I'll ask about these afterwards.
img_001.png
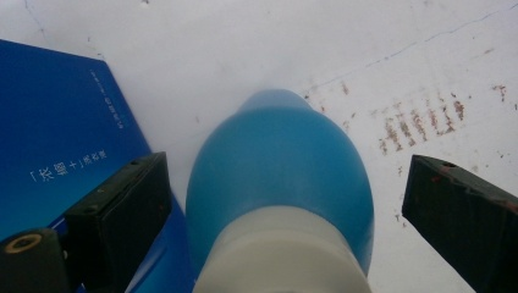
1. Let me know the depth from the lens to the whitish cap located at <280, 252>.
1.8 inches
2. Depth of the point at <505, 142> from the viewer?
8.7 inches
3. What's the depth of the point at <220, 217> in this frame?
2.5 inches
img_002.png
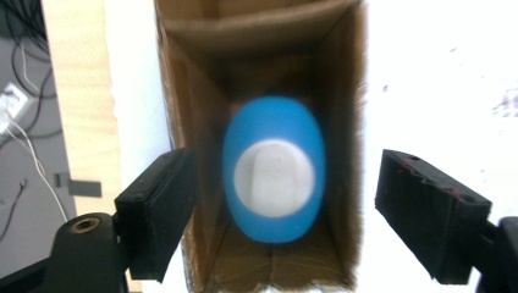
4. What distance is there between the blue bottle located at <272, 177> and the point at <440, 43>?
10.3 inches
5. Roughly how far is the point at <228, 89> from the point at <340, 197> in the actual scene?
7.0 inches
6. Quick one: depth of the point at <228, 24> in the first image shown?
8.2 inches
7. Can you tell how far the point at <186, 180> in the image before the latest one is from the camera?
9.3 inches
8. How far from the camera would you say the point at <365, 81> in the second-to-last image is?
8.4 inches
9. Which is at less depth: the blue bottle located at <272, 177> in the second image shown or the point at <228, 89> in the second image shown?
The blue bottle located at <272, 177> in the second image shown
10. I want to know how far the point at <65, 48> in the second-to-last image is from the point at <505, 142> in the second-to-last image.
14.8 inches
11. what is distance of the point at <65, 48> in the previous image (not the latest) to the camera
8.6 inches
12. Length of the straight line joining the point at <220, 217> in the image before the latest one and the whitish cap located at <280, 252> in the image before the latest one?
0.9 inches
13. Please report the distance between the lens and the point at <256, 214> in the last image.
5.3 inches
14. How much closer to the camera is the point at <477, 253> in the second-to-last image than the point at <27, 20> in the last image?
34.3 inches
